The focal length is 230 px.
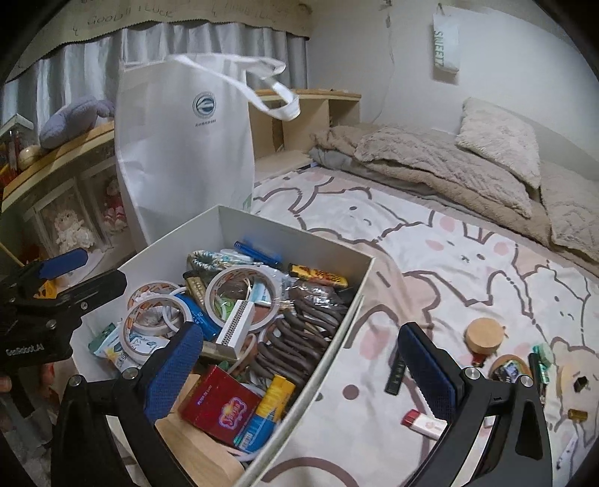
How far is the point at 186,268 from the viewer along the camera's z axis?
1.118 feet

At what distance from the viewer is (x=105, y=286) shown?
0.107m

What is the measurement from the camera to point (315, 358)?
7.98 inches

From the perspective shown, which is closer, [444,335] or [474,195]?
[444,335]

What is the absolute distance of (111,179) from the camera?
422mm

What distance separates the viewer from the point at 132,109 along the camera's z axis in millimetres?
188

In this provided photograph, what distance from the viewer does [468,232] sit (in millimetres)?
499

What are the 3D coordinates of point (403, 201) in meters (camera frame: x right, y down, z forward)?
(0.296, -0.164, 0.612)

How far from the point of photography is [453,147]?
2.106 feet

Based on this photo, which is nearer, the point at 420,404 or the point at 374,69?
the point at 420,404

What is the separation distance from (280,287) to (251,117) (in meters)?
0.840

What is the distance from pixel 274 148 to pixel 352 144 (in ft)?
1.383

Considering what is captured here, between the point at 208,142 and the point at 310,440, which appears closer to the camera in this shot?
the point at 310,440

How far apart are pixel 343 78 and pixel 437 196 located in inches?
34.33

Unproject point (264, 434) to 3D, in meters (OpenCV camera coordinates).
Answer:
(-0.031, 0.147, 0.150)

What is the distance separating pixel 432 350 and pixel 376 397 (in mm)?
212

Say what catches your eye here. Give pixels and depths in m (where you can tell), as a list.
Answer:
- red-capped white lighter (425, 419): 0.197 m
- tall white tote bag (183, 150): 0.290 m
- black stick (396, 374): 0.255 m
- pillow (497, 139)
- red packet (221, 408): 0.155 m
- white open box (292, 232): 0.321 m

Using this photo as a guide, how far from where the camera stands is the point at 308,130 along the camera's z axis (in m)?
0.903
